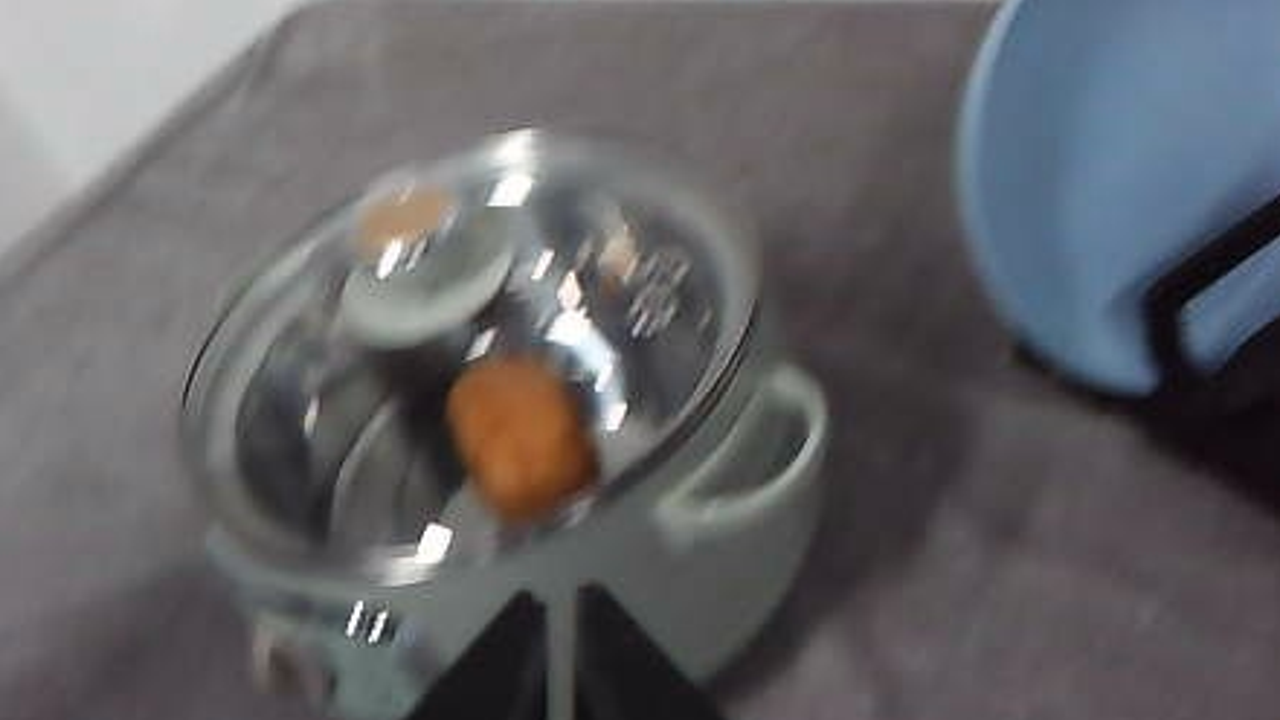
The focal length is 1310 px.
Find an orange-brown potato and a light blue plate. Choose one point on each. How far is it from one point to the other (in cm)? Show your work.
Orange-brown potato: at (515, 422), depth ≈ 52.1 cm
Light blue plate: at (1179, 62), depth ≈ 53.2 cm
Gap across the image ≈ 30.4 cm
Depth gap = 53.2 − 52.1 = 1.1 cm
Total distance = √(gap across the image² + depth gap²) = √(30.4² + 1.1²) = 30.4 cm
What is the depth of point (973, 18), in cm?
81.1
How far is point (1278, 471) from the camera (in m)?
0.49
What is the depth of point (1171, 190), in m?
0.54
